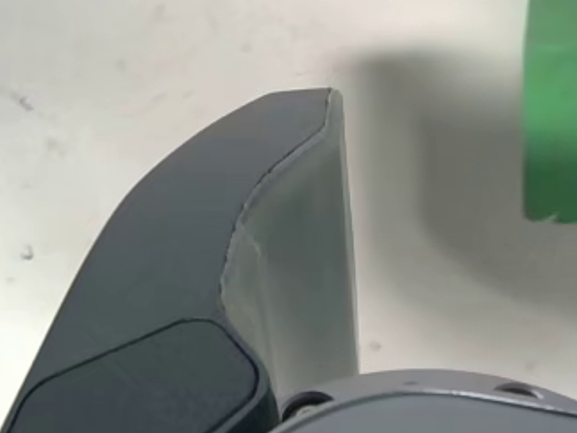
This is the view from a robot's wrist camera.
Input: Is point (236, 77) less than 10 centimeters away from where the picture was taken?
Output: No.
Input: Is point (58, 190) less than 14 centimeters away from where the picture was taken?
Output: No.
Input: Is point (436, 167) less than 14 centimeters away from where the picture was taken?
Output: No.
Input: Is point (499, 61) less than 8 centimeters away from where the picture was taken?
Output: No.
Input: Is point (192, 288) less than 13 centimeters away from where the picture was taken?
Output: Yes.
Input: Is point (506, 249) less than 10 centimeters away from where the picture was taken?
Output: No.
